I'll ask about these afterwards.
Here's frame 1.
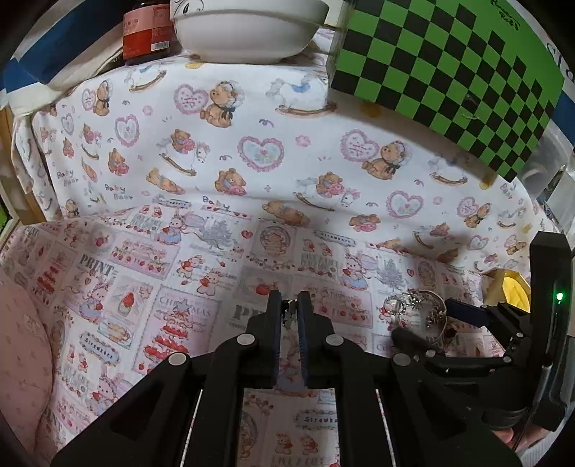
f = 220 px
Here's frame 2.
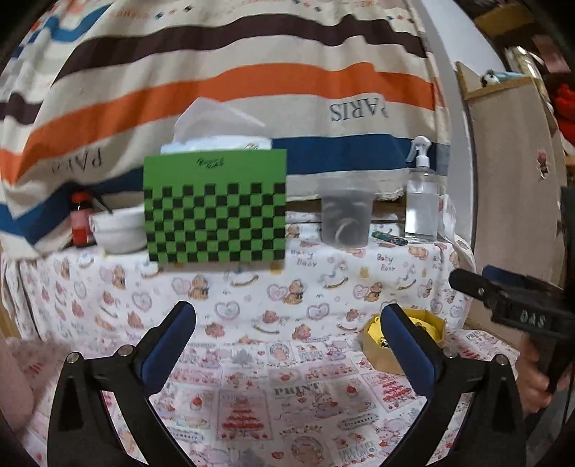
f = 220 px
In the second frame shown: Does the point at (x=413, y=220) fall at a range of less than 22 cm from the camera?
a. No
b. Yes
a.
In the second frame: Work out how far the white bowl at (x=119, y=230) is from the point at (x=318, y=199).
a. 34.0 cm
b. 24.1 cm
a.
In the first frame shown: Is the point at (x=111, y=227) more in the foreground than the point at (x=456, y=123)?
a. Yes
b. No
b.
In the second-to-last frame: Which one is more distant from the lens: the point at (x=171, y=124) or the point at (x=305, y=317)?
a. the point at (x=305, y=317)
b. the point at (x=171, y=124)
b.
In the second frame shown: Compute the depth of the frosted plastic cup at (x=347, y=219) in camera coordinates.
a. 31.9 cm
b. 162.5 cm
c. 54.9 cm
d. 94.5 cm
a.
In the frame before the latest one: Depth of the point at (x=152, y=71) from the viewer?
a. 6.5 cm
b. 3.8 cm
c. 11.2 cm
c.
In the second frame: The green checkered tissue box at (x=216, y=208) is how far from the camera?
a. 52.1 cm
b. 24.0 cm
b.
